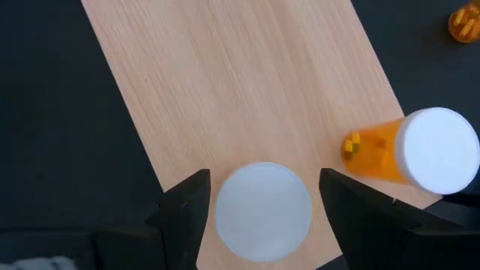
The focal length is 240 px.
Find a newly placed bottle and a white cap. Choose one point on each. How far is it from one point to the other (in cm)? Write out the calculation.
Newly placed bottle: at (417, 150), depth: about 12.2 cm
White cap: at (437, 146), depth: about 12.3 cm
Difference across the image: about 1.2 cm
Depth difference = 12.3 - 12.2 = 0.1 cm
Distance = sqrt(difference across the image^2 + depth difference^2) = sqrt(1.2^2 + 0.1^2) = 1.2 cm
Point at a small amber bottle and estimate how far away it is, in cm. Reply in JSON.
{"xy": [463, 21], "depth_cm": 25.1}
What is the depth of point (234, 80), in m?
0.181
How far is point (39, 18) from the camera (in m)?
0.200
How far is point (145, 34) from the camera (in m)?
0.176
